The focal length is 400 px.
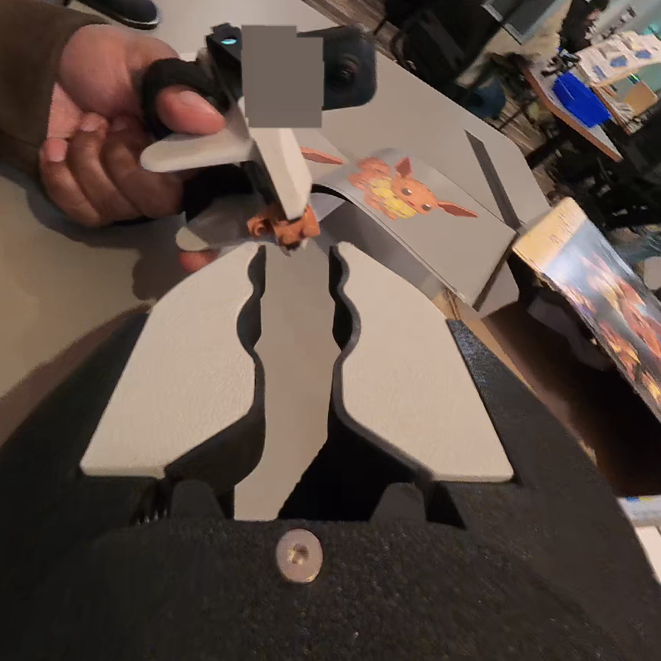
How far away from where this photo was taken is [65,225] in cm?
21.4

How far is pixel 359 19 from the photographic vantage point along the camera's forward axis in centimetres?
293.1

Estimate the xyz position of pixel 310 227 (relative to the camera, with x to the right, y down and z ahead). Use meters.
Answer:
(-0.008, -0.038, 0.141)

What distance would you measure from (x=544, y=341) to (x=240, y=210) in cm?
41.6

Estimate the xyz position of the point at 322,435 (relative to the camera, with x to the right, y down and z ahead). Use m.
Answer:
(-0.007, 0.062, 0.263)

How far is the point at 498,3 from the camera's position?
1575 millimetres

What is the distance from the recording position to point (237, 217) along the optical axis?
0.182 metres

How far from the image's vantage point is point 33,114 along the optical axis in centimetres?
17.7

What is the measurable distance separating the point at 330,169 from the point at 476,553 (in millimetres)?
372

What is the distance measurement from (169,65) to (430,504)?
0.173 metres

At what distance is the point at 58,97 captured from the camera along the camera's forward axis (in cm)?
17.8

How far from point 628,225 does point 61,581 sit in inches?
180.24

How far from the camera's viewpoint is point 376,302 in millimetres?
101

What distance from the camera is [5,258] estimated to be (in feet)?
0.620

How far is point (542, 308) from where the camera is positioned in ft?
1.602

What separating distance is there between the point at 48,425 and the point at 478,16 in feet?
7.986

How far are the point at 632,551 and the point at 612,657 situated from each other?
18mm

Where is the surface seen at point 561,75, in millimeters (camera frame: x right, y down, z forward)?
(1244, -1393, 2118)
